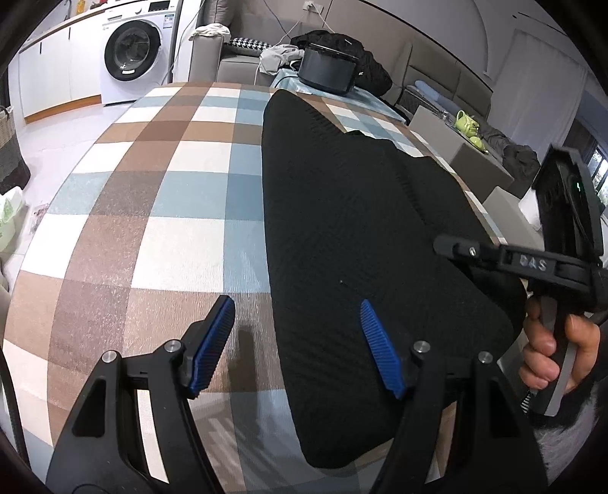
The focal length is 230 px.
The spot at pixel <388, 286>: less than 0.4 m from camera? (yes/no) Yes.
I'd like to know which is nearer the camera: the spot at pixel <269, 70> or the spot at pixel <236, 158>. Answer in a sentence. In the comparison between the spot at pixel <269, 70> and the spot at pixel <236, 158>, the closer to the camera is the spot at pixel <236, 158>.
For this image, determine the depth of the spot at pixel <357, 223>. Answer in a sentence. The camera sees the spot at pixel <357, 223> at a depth of 0.232 m.
